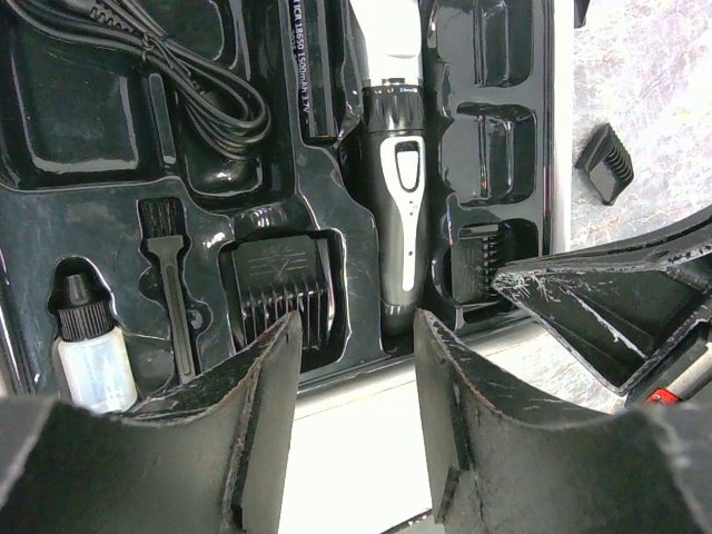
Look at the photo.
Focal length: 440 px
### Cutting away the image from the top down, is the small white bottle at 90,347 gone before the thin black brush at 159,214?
no

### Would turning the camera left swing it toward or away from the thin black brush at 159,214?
toward

